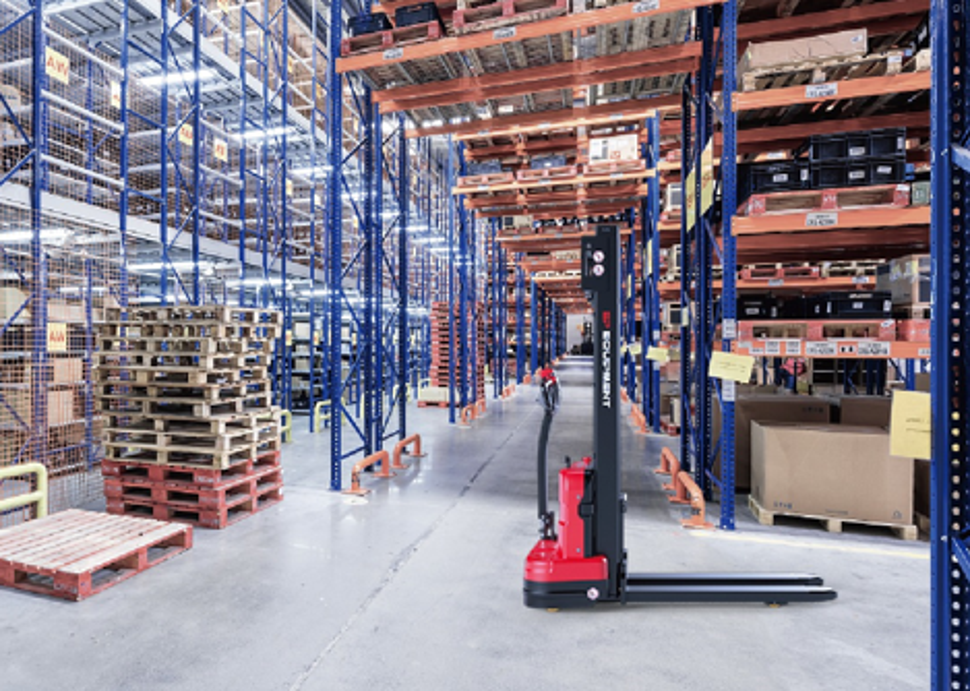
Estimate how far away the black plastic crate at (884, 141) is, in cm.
470.7
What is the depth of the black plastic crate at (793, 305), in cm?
541.0
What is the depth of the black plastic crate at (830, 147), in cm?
476.2
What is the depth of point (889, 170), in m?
4.664
